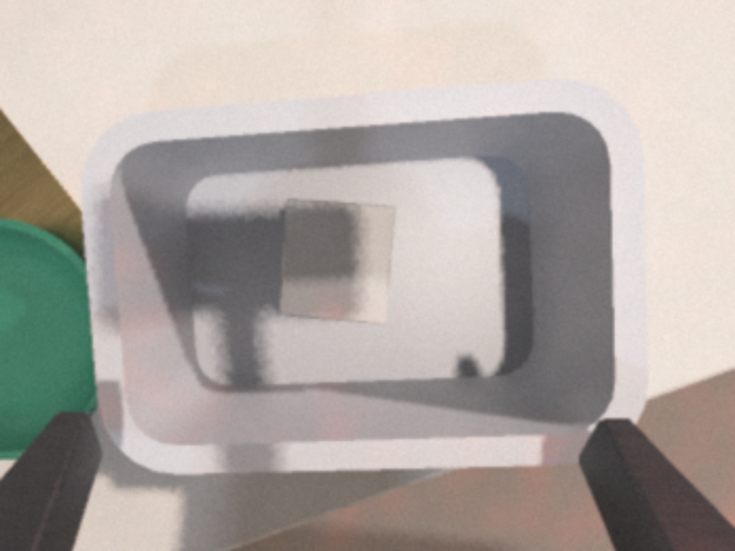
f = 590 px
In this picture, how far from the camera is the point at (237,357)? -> 20.3 centimeters
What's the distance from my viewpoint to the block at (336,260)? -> 17.0 centimeters
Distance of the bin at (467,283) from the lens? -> 20.4 centimeters
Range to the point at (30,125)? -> 20.1 centimeters
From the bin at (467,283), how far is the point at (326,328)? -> 5.0 centimeters
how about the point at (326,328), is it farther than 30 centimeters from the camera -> no
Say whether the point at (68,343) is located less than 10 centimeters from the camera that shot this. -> no
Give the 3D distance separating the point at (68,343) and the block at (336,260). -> 10.6 centimeters
